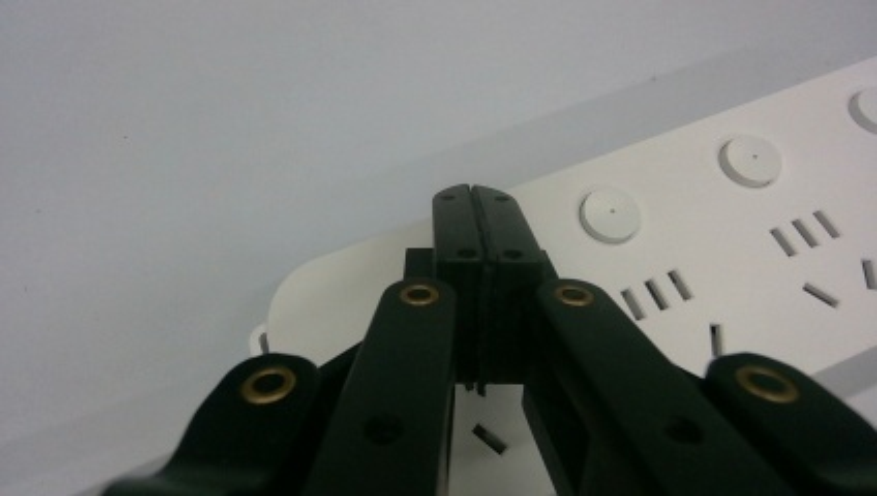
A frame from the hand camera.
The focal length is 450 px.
Prompt: Would you mind estimating how wide the round button at (609,215) is, in inches?
Response: 0.6 inches

Prompt: In this picture, how far from the camera is the power strip at (724,238), in inches?
Response: 4.4 inches

